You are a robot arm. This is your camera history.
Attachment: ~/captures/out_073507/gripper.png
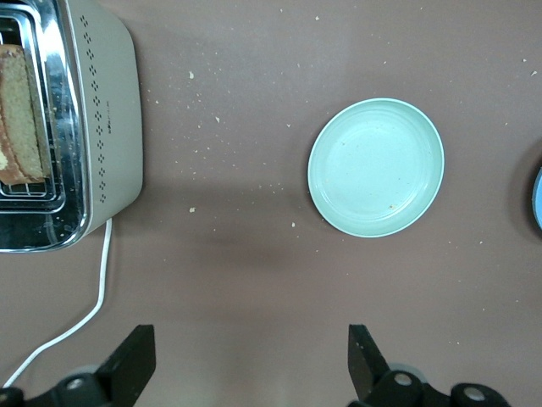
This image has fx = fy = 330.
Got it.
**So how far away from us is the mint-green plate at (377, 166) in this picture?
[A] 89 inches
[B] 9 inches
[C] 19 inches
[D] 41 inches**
C

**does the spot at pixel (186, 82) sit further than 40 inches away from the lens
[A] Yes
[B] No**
B

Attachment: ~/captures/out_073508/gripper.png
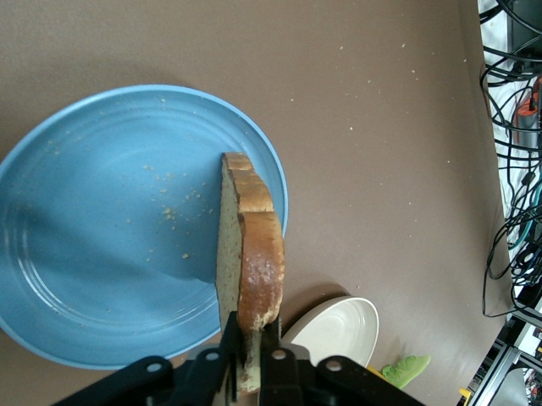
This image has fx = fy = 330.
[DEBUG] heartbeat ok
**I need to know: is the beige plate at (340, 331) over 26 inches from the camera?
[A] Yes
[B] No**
B

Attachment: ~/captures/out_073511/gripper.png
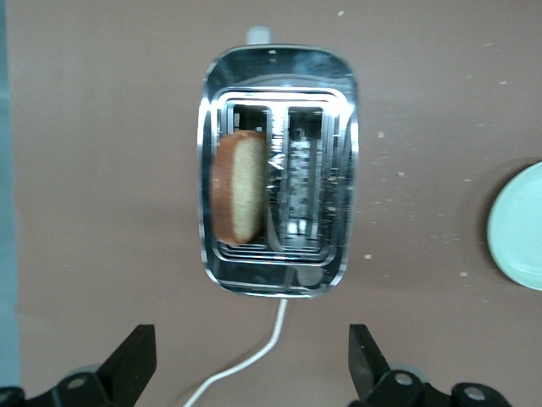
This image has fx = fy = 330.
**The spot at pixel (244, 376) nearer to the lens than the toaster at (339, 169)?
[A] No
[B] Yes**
A

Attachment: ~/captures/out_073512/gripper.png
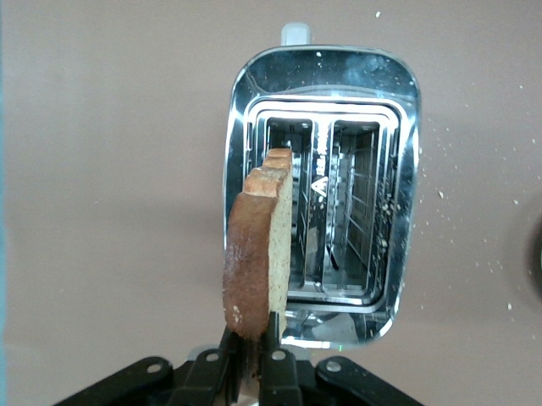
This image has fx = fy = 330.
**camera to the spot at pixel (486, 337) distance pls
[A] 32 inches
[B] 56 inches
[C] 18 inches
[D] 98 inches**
C

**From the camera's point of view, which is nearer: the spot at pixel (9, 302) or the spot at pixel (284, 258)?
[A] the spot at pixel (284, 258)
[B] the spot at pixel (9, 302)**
A

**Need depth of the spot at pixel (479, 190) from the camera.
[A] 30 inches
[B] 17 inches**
B

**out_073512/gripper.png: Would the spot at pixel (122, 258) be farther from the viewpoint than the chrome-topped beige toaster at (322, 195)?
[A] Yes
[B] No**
A

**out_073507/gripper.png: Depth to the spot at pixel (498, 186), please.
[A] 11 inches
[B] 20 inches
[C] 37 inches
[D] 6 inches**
B

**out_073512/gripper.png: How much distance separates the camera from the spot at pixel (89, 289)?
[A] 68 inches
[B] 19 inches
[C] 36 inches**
B

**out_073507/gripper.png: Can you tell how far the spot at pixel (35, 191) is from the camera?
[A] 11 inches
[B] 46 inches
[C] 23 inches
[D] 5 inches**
A

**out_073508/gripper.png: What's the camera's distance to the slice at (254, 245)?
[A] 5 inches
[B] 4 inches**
A

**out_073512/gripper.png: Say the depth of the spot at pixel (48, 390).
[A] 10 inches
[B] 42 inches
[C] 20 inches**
C

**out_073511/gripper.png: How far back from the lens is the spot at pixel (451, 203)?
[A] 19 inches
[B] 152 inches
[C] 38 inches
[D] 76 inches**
A

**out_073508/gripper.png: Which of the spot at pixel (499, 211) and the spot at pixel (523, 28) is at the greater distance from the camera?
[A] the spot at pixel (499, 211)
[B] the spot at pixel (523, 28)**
A

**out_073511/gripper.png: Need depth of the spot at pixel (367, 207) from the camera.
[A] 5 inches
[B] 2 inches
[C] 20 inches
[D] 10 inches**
C

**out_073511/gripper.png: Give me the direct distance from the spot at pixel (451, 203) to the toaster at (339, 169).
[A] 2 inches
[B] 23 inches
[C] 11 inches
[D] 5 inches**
C

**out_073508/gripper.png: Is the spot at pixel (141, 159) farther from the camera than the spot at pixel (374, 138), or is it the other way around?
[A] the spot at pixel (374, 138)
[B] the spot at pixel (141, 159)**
A

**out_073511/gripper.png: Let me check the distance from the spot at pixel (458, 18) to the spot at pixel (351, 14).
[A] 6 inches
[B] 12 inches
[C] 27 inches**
A

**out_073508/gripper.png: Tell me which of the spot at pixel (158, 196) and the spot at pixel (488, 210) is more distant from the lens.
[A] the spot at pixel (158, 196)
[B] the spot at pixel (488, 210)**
B

